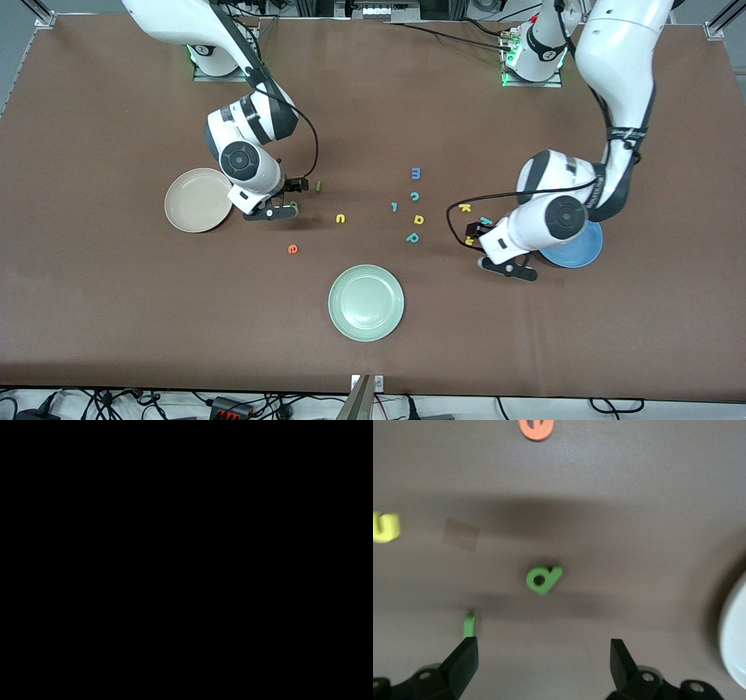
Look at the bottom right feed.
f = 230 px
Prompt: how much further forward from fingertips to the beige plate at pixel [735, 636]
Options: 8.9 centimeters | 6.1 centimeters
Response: 6.1 centimeters

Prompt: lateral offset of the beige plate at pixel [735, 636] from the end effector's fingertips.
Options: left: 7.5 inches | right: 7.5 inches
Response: right: 7.5 inches

